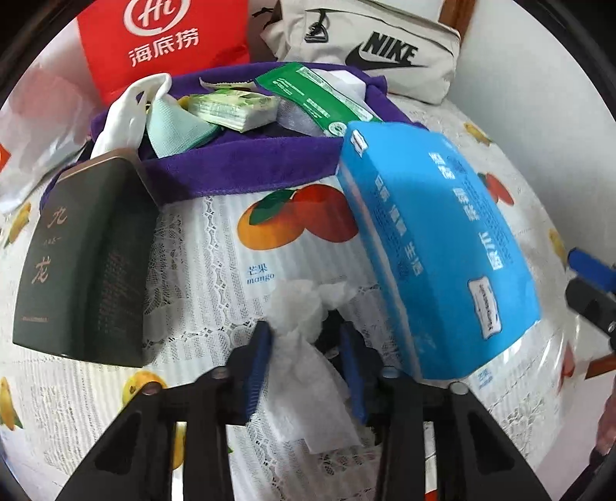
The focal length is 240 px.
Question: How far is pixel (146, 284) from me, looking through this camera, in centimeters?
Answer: 12.9

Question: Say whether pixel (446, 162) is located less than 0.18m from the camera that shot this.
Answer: yep

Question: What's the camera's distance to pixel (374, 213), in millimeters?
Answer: 129

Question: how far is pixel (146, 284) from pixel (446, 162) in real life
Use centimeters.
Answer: 20.4

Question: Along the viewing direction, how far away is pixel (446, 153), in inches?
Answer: 4.7

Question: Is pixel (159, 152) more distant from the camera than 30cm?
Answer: nope

